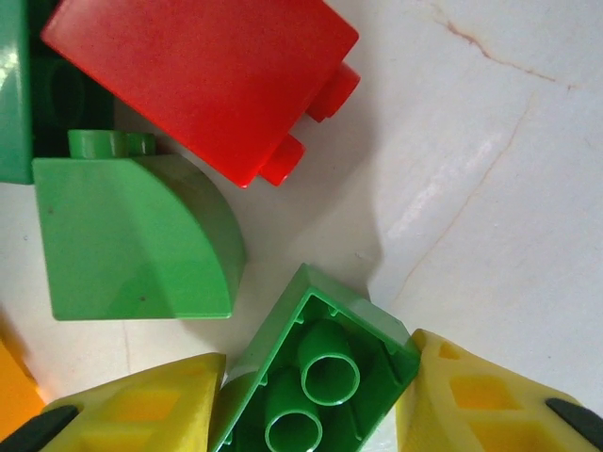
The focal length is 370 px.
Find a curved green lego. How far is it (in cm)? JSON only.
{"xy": [132, 235], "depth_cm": 6.2}
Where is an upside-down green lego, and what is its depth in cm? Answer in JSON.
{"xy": [320, 377], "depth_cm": 9.0}
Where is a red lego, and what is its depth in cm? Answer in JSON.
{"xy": [203, 75], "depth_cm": 5.8}
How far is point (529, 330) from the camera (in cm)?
10.9
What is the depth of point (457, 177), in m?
0.10
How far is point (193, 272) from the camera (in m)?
0.07
